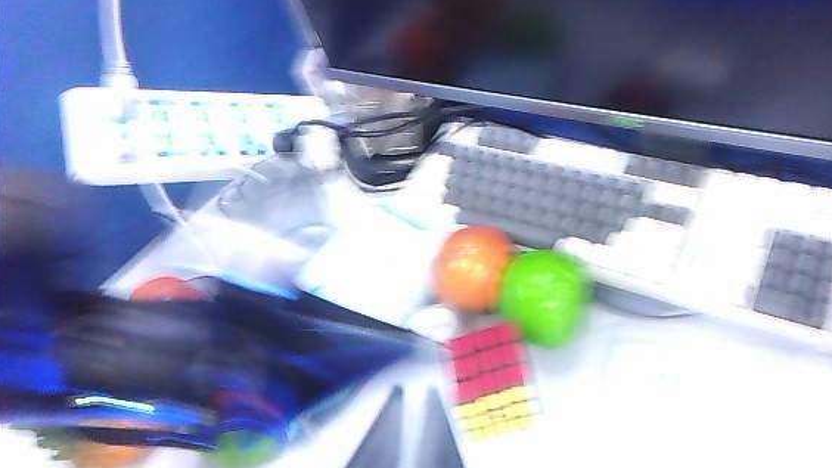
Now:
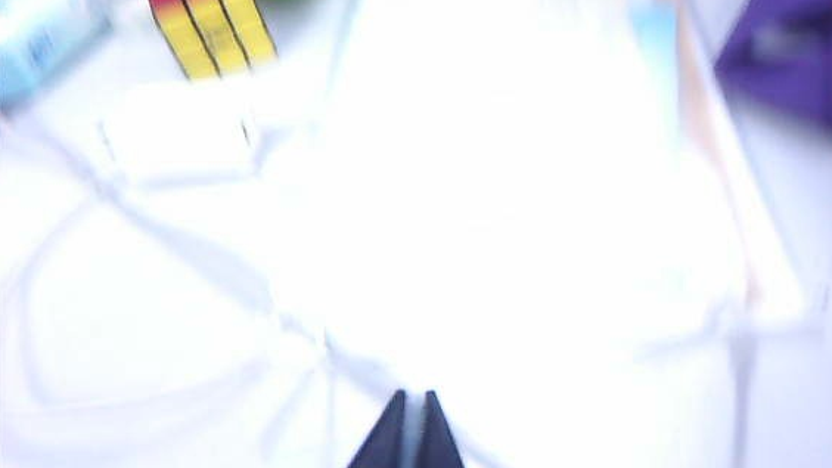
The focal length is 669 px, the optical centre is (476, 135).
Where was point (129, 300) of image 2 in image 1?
out of view
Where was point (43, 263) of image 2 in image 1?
out of view
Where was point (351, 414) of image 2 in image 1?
out of view
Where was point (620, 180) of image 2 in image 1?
out of view
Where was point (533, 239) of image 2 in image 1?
out of view
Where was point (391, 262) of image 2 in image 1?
out of view
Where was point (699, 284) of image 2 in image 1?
out of view
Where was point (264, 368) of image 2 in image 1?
out of view
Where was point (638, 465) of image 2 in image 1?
out of view
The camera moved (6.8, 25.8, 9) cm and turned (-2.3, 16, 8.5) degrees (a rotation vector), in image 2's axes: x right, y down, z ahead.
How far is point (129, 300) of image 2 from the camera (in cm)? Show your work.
Same point in image 1: out of view, so can't triangulate
Depth ≈ 31.0 cm
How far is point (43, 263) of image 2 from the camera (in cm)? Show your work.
Same point in image 1: out of view, so can't triangulate
Depth ≈ 33.4 cm
